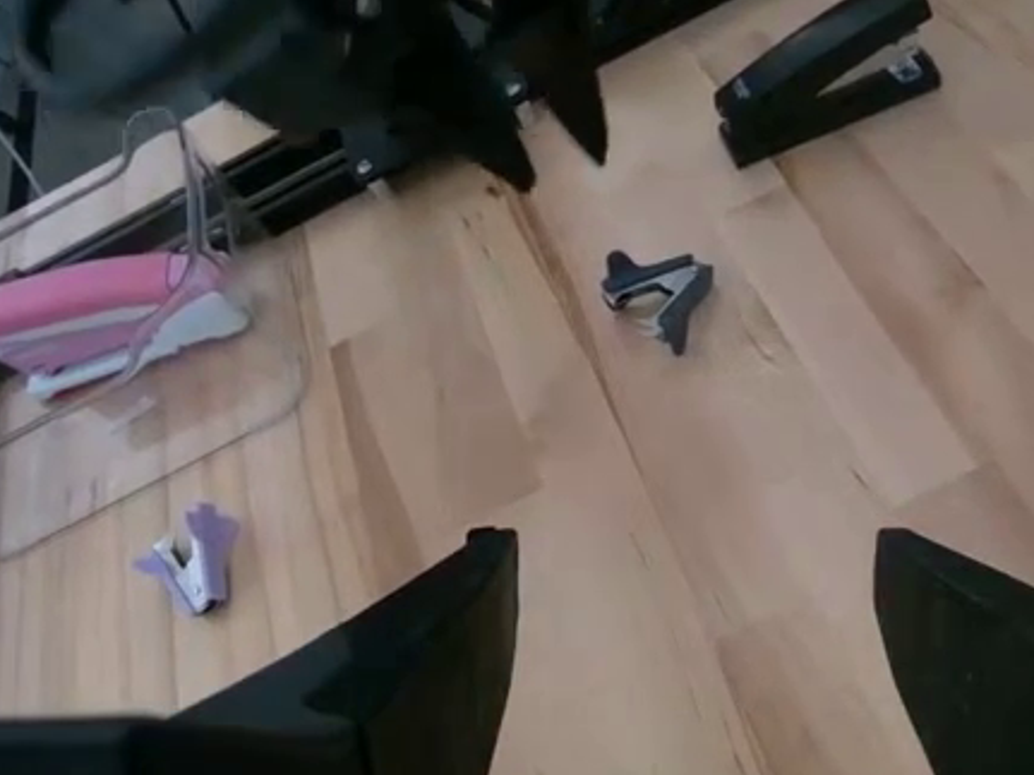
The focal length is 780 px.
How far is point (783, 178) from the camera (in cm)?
42.6
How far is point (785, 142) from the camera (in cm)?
43.2
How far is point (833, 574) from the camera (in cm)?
32.3
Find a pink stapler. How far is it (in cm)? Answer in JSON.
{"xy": [63, 322], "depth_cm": 45.0}
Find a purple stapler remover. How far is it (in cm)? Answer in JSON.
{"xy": [190, 579], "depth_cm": 39.8}
